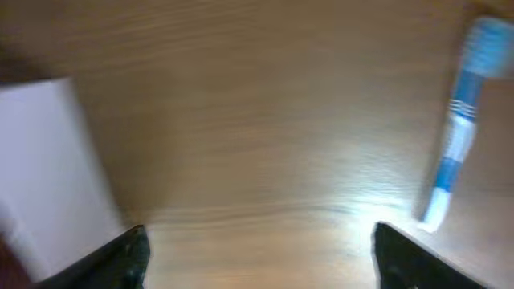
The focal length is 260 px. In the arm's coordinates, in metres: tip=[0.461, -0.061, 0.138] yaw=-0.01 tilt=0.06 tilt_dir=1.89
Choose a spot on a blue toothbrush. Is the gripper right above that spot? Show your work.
Blue toothbrush: pixel (455, 136)
Going straight down, the gripper lands at: (258, 122)
Error right in the picture: about 0.173 m
Error up in the picture: about -0.011 m
Picture right, in the arm's axes = (cos(yaw), sin(yaw)) = (cos(-0.01), sin(-0.01)) = (1.000, -0.010)
Picture up, in the arm's axes = (-sin(yaw), cos(yaw)) = (0.010, 1.000)
Move = error right * picture right + error up * picture up = 0.173 * (1.000, -0.010) + (-0.011) * (0.010, 1.000) = (0.173, -0.013) m
Goal = tip + move = (0.461, -0.061) + (0.173, -0.013) = (0.634, -0.074) m
Distance to move = sqrt(0.173^2 + (-0.013)^2) = 0.173 m
Lined up (within 0.02 m)? 0.173 >= 0.02, so no
